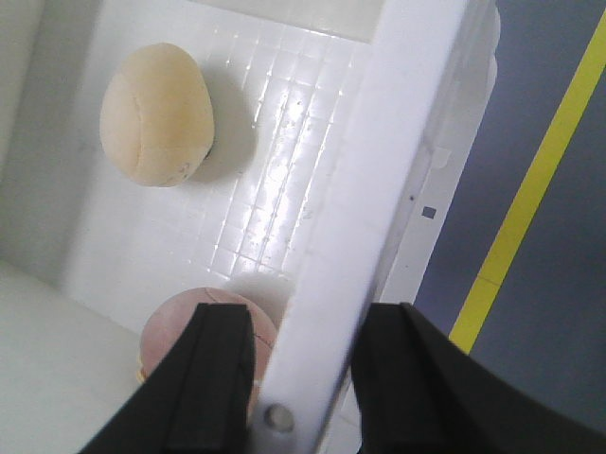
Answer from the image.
Query: How far back from the lens is the spot at (222, 210)? Reply in plain English.
Result: Somewhere near 352 millimeters.
Query: Is the spot at (232, 60) or is the spot at (58, 246) the farther one from the camera? Reply in plain English.
Result: The spot at (58, 246).
Query: Is the spot at (146, 308) nearer the camera than the spot at (340, 195), or is it the reverse? Reply in plain English.
Result: the spot at (340, 195)
Query: Looking at this photo, would you say the spot at (599, 272) is nearer to the camera than the spot at (82, 211)?
Result: no
